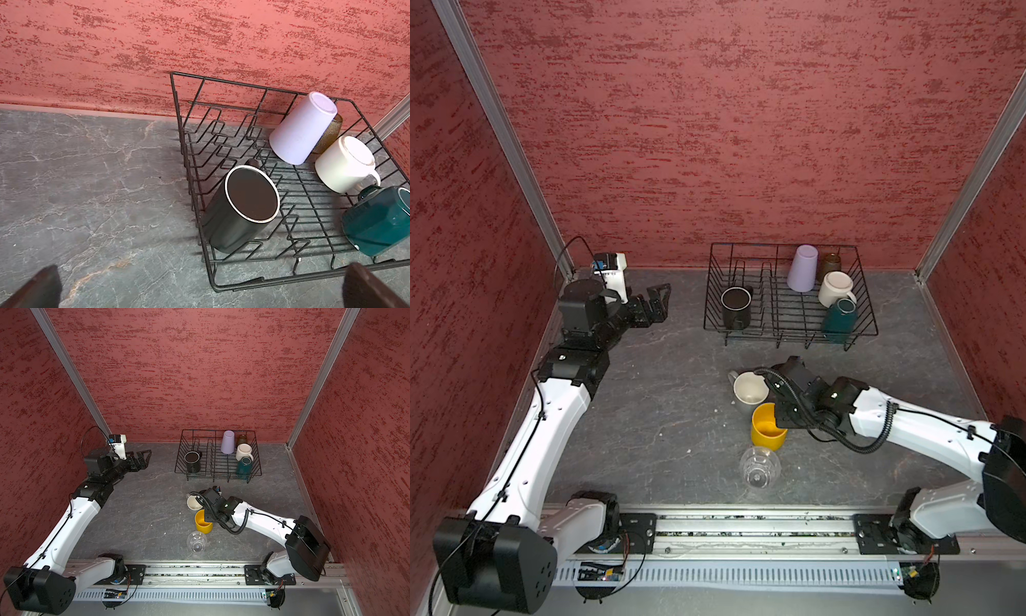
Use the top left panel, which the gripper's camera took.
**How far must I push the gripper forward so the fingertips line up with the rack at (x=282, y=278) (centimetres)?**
about 22.4 centimetres

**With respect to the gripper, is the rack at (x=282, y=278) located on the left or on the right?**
right

